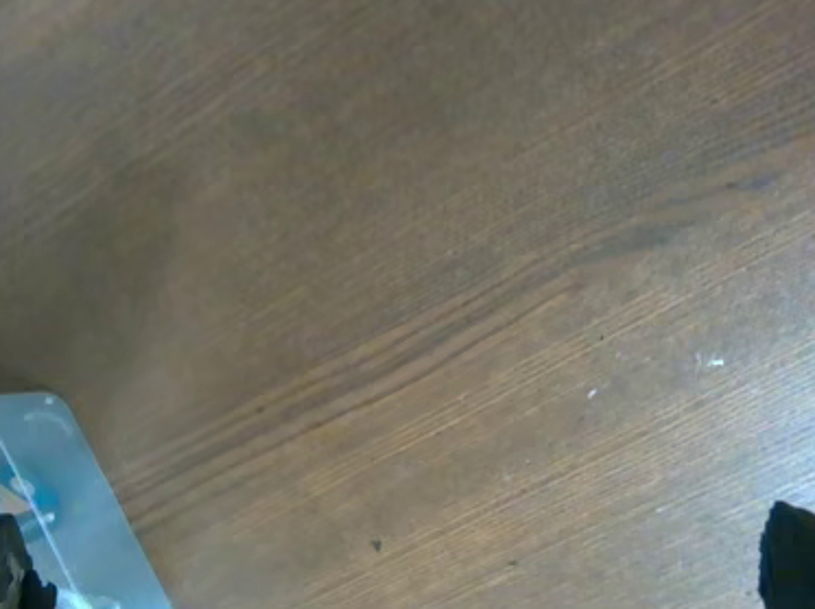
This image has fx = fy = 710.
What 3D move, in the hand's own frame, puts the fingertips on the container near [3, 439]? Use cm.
16.8 cm left, then 12.2 cm down, then 19.3 cm forward
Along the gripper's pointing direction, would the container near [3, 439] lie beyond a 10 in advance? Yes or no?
no
